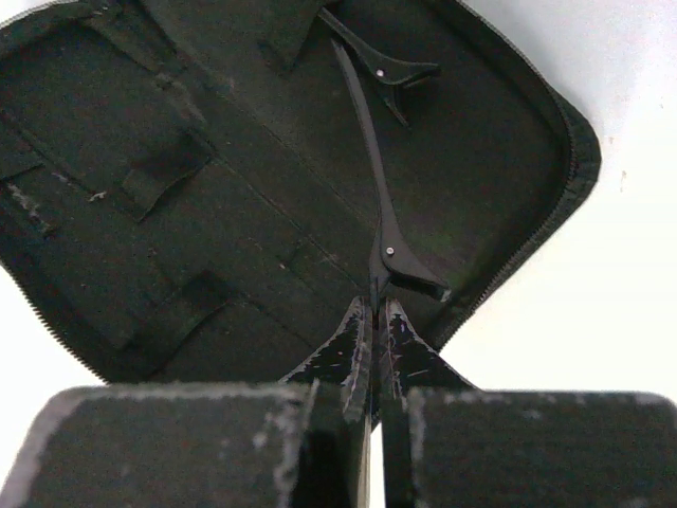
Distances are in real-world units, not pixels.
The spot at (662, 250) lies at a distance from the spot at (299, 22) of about 16.7 centimeters.
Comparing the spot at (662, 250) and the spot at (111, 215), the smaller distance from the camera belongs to the spot at (662, 250).
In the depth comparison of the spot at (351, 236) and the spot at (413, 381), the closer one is the spot at (413, 381).
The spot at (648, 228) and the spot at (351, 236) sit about 11.8 centimeters from each other.
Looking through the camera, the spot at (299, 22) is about 17.6 centimeters away.
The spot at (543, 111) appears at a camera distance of 16.7 centimeters.
